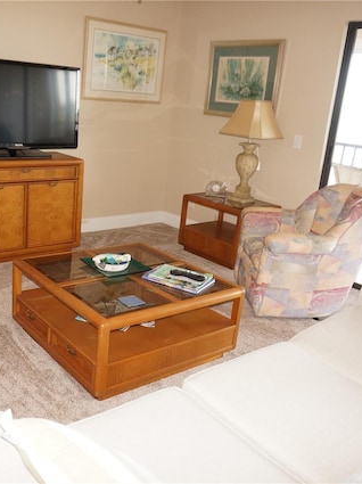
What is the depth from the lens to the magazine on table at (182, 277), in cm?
265.8
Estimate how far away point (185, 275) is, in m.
2.713
